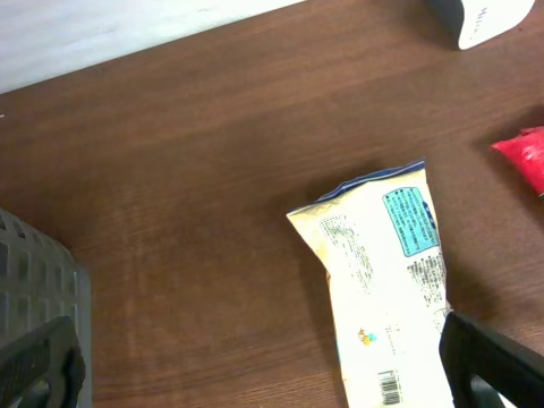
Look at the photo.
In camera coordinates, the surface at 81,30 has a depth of 448 mm.
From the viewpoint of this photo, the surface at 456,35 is 417 mm away.
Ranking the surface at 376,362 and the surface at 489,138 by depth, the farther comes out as the surface at 489,138.
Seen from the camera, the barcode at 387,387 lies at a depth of 306 mm.
